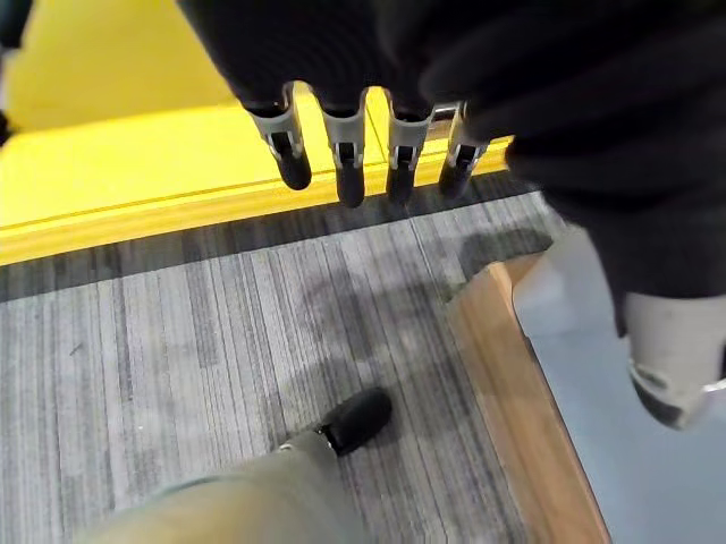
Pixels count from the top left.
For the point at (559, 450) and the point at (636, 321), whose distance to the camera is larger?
point at (559, 450)

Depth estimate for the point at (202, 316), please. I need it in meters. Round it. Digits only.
0.57

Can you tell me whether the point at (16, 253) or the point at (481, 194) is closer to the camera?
point at (16, 253)

